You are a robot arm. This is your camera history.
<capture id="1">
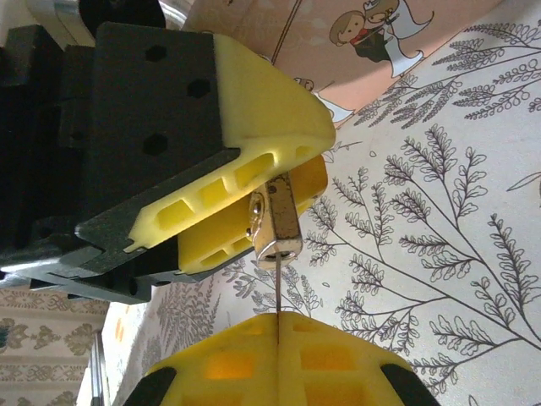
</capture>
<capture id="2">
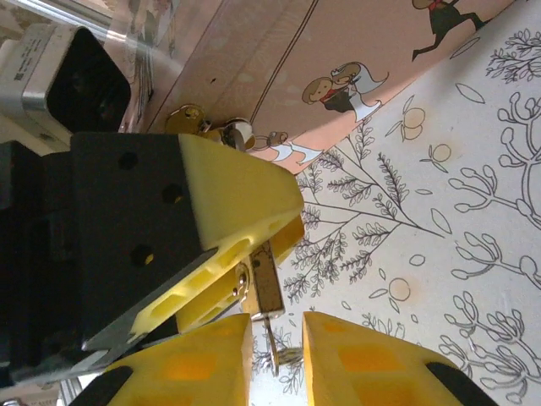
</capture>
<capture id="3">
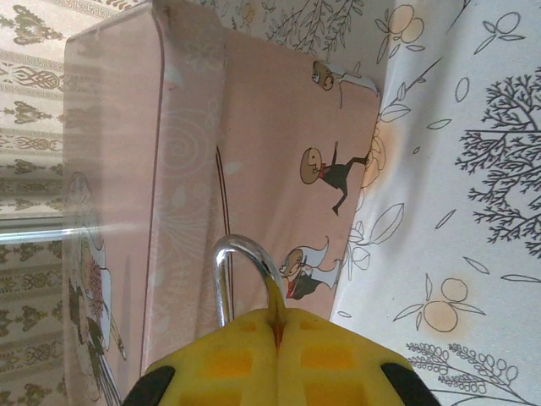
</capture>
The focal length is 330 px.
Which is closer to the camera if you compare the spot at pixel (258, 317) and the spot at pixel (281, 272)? The spot at pixel (258, 317)
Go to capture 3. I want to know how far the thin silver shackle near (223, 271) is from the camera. 93 mm
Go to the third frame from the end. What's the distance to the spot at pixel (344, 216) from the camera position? 148 mm
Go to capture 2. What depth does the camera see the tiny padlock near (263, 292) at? 98 mm
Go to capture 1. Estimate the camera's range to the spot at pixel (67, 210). 79 mm
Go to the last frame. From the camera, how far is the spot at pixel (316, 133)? 111 mm
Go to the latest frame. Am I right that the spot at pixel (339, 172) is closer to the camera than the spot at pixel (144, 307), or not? No
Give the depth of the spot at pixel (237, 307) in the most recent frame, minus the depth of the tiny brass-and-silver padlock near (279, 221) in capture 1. 22 mm
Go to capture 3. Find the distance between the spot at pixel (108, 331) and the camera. 130 mm
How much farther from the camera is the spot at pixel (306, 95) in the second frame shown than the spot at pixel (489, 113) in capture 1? 34 mm
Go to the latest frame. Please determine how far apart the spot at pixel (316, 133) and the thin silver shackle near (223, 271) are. 54 mm
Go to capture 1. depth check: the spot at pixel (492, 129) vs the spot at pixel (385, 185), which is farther The spot at pixel (385, 185)
